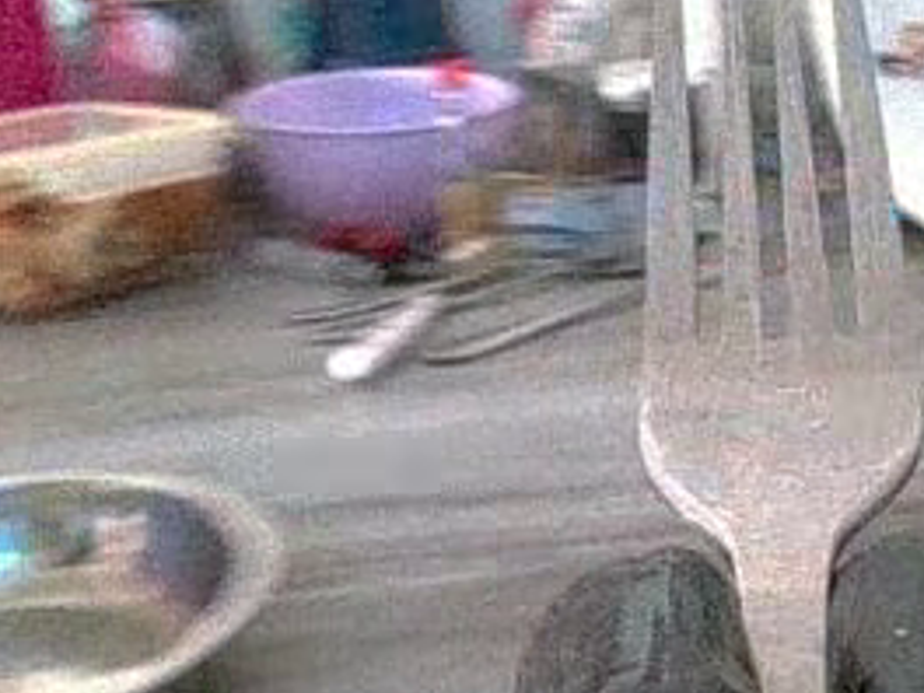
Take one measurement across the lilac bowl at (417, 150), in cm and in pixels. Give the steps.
Actual size ≈ 11.7 cm
Opposite edges: (257, 150), (505, 150)
Size in pixels = 505 - 257 = 248 px
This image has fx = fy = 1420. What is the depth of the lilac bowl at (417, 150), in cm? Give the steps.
Depth = focal length * actual size / size in pixels = 1420 * 11.7 / 248 = 67.0 cm
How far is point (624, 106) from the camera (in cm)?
72.1
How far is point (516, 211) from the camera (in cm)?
69.0
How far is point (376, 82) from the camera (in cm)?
75.8
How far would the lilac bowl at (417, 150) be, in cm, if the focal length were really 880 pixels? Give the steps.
Depth = focal length * actual size / size in pixels = 880 * 11.7 / 248 = 41.5 cm
